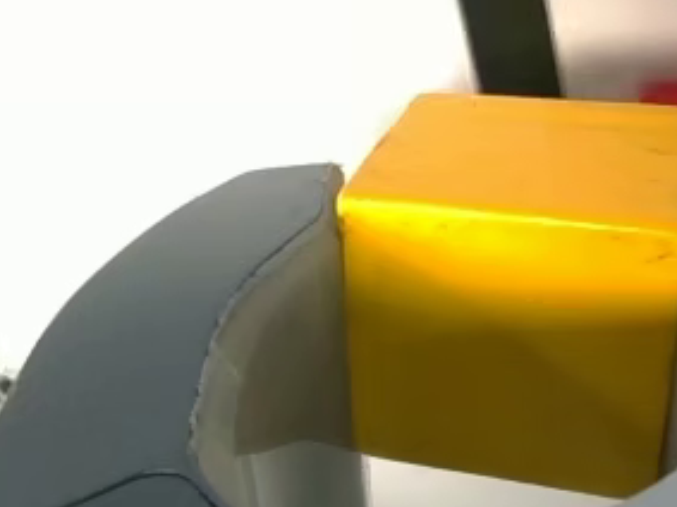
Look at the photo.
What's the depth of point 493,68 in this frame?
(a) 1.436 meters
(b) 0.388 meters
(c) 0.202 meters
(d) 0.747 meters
(c) 0.202 meters
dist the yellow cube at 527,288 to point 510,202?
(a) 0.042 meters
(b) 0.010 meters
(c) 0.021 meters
(b) 0.010 meters
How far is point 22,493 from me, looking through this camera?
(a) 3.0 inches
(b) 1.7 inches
(a) 3.0 inches
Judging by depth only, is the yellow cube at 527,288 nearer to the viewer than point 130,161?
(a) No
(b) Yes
(b) Yes
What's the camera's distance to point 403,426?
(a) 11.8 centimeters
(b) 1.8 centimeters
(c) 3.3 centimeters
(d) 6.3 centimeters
(a) 11.8 centimeters
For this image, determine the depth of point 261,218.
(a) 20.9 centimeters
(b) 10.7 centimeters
(b) 10.7 centimeters
